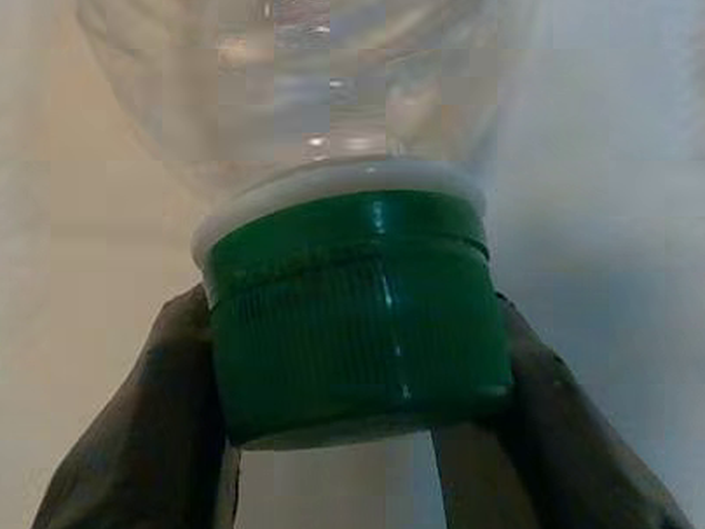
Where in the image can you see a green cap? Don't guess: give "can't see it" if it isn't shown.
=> (353, 316)
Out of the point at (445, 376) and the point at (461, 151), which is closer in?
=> point at (445, 376)
